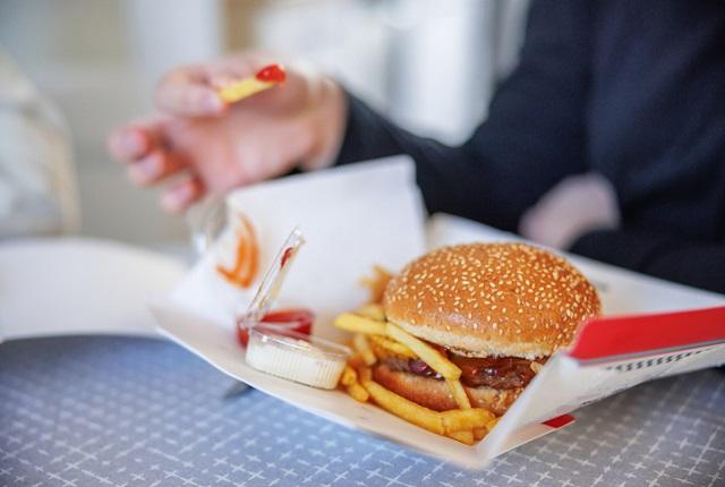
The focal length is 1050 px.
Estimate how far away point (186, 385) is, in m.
0.578
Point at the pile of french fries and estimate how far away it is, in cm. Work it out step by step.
Position in the image: (408, 348)
Edges: (337, 318), (482, 437)
Size in the image = sqrt((482 - 337)^2 + (437 - 318)^2) = 188 px
Actual size ≈ 9.3 cm
Distance from the camera = focal length * actual size / size in the image = 1050 * 9.3 / 188 = 51.9 cm
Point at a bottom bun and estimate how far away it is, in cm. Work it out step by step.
Position in the image: (442, 391)
Edges: (373, 378), (512, 402)
Size in the image = sqrt((512 - 373)^2 + (402 - 378)^2) = 141 px
Actual size ≈ 6.9 cm
Distance from the camera = focal length * actual size / size in the image = 1050 * 6.9 / 141 = 51.4 cm
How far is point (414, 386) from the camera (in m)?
0.521
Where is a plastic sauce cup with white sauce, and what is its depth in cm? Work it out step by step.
Position in the image: (297, 357)
Edges: (247, 345), (343, 368)
Size in the image = sqrt((343 - 247)^2 + (368 - 345)^2) = 99 px
Actual size ≈ 4.9 cm
Distance from the camera = focal length * actual size / size in the image = 1050 * 4.9 / 99 = 52.0 cm
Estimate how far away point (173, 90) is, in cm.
66.1
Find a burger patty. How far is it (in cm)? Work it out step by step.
Position in the image: (475, 370)
Edges: (385, 364), (534, 374)
Size in the image = sqrt((534 - 385)^2 + (374 - 364)^2) = 149 px
Actual size ≈ 7.2 cm
Distance from the camera = focal length * actual size / size in the image = 1050 * 7.2 / 149 = 50.7 cm
